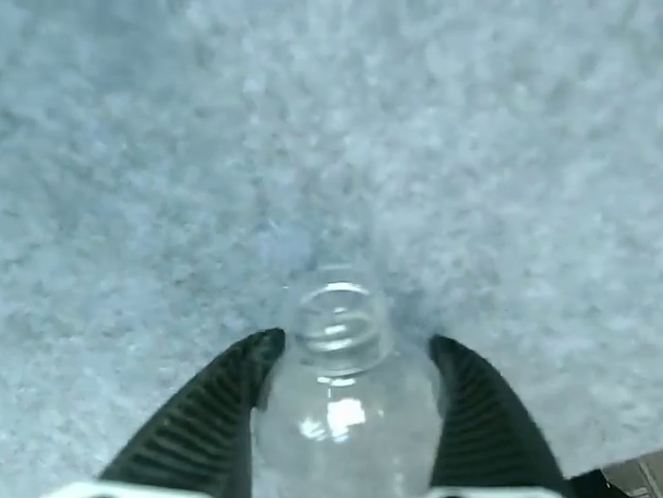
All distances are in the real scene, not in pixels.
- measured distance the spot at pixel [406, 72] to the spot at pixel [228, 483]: 3 inches.
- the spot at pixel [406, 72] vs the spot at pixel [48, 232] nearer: The spot at pixel [406, 72].
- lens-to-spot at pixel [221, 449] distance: 3 inches.
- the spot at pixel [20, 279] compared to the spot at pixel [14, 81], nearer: The spot at pixel [14, 81].
